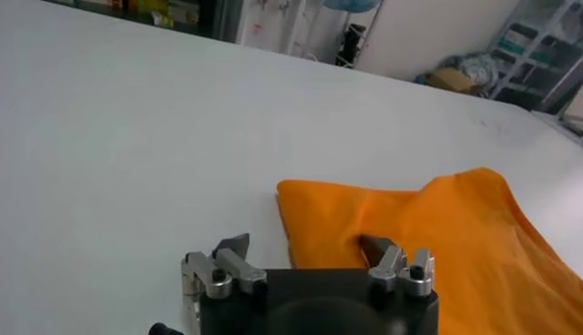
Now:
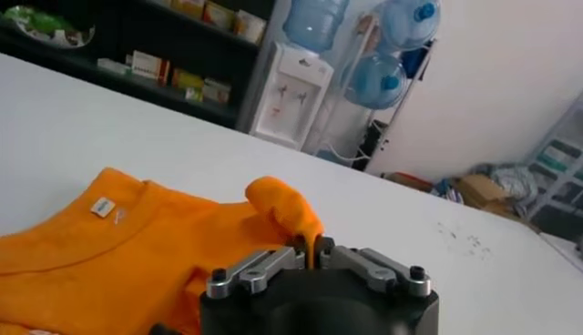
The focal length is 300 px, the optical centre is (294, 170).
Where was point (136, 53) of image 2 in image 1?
out of view
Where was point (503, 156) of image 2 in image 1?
[469, 46]
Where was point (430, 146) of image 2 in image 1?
[404, 44]
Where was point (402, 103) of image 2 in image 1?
[382, 3]
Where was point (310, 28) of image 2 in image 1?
out of view
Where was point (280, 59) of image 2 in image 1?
out of view
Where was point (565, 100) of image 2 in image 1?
out of view
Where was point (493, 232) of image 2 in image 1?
[504, 116]
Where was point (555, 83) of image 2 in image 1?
out of view
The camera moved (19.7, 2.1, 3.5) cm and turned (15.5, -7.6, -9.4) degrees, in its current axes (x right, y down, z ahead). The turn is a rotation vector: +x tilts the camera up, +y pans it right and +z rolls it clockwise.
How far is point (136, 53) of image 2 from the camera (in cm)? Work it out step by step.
Match in image 1: out of view, so can't triangulate
Depth ~ 153.9 cm
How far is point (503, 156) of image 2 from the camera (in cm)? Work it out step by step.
Match in image 1: (469, 46)
Lens distortion: small
Without the rotation = (469, 46) rotated by (-15.5, 7.6, 9.4) degrees = (526, 160)
Disparity in x = 526 - 503 = 23 px
Pixels from centre = 526 - 294 = 232 px
Depth = (focal length * move right - pixels from centre * move ahead) / disparity = (300 * 19.7 - 232 * 3.5) / 23 = (5910 - 812) / 23 = 5098 / 23 = 221.7 cm
